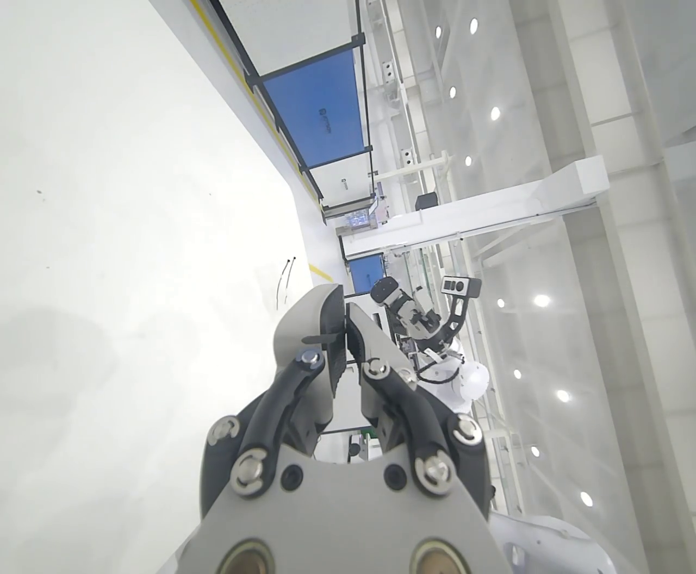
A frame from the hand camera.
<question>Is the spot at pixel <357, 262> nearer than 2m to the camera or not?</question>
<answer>No.</answer>
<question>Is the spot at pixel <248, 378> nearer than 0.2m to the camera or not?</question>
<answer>No.</answer>
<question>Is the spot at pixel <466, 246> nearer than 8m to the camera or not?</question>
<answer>Yes.</answer>
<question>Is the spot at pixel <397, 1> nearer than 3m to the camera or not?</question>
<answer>No.</answer>
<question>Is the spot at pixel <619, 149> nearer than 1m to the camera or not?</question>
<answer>No.</answer>
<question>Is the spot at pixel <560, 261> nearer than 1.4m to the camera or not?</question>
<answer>No.</answer>
